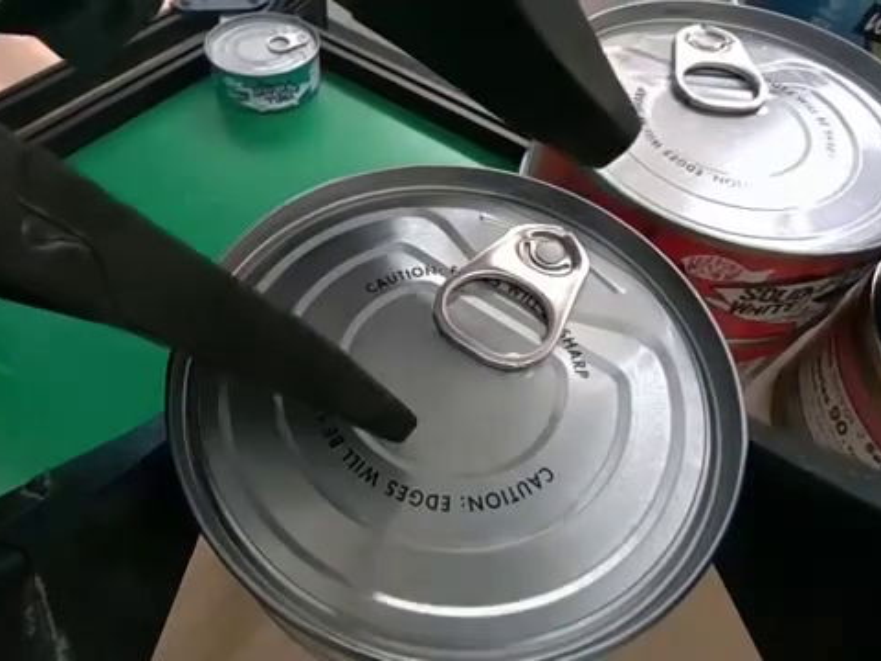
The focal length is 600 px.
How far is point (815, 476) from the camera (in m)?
0.074
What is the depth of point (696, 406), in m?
0.085
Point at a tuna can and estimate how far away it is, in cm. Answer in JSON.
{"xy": [505, 538], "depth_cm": 7.5}
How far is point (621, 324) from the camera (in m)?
0.091
